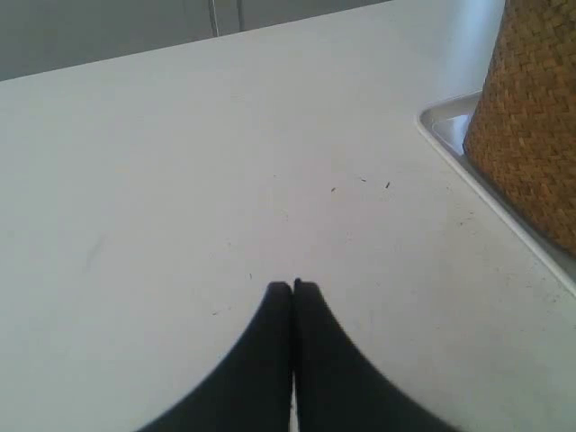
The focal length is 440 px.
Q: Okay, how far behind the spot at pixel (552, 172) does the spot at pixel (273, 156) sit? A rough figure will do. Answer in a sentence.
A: The distance from the camera to the spot at pixel (273, 156) exceeds that to the spot at pixel (552, 172) by 14 cm.
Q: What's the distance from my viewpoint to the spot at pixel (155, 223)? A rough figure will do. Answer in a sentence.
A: The estimated depth of the spot at pixel (155, 223) from the camera is 39 cm.
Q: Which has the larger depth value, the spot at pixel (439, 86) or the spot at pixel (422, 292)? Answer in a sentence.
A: From the camera's viewpoint, the farther of the spot at pixel (439, 86) and the spot at pixel (422, 292) is the spot at pixel (439, 86).
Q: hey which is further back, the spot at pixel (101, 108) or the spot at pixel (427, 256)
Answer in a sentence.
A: Looking at the spot at pixel (101, 108) and the spot at pixel (427, 256), the one further back is the spot at pixel (101, 108).
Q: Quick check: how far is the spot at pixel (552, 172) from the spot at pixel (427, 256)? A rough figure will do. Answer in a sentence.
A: The vector from the spot at pixel (552, 172) to the spot at pixel (427, 256) has a length of 11 cm.
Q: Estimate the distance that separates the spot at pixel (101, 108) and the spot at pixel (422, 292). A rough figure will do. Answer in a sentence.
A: The distance of the spot at pixel (101, 108) from the spot at pixel (422, 292) is about 40 cm.
